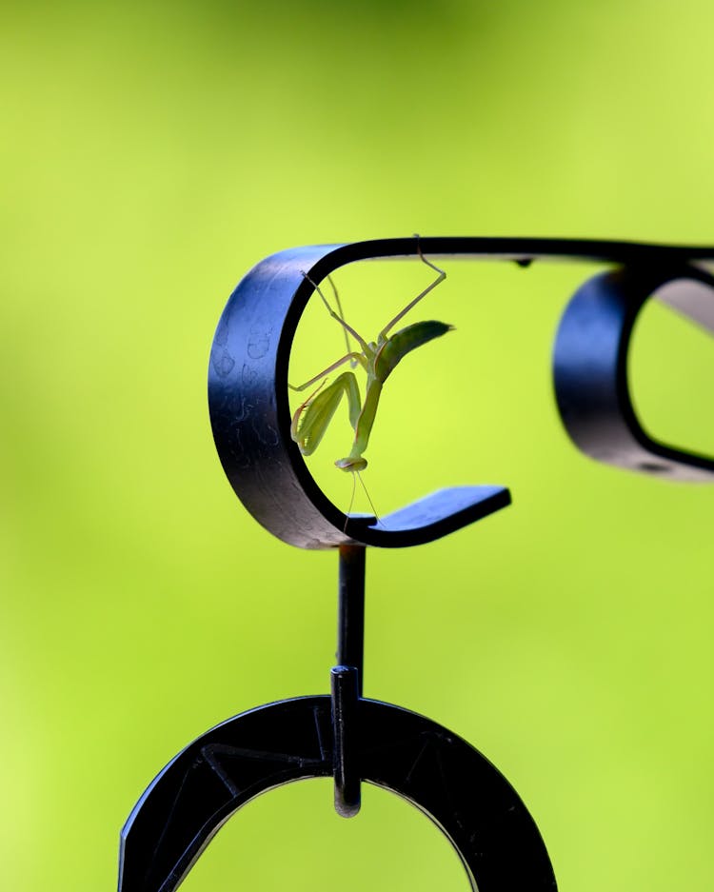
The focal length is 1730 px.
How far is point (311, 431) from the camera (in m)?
0.346
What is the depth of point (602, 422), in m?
0.373
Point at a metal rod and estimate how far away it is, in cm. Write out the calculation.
Location: (347, 682)
Edges: (344, 817), (351, 545)
Size in the image = √((351 - 344)² + (817 - 545)²) = 272 px
Physical size ≈ 5.2 cm
Depth = focal length · physical size / size in the image = 1730 · 5.2 / 272 = 33.1 cm
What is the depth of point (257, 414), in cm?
31.9
